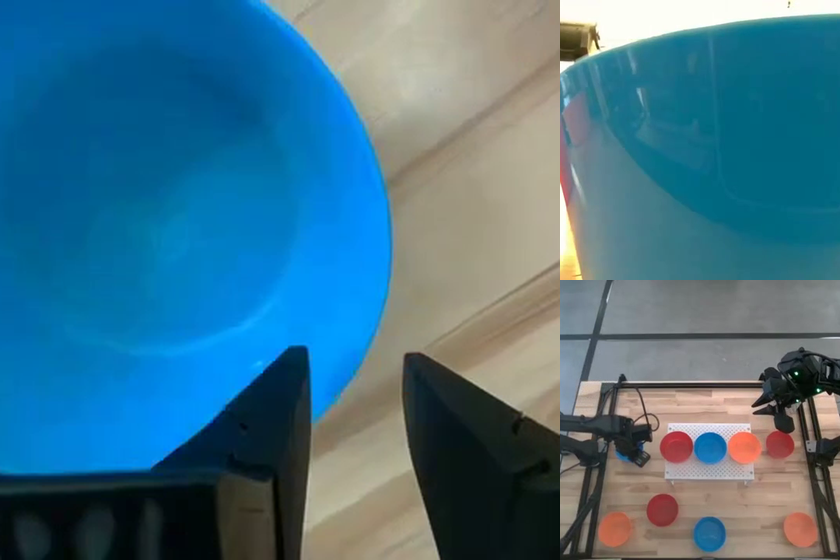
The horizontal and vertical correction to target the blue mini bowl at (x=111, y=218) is 7 centimetres to the left and 3 centimetres up.
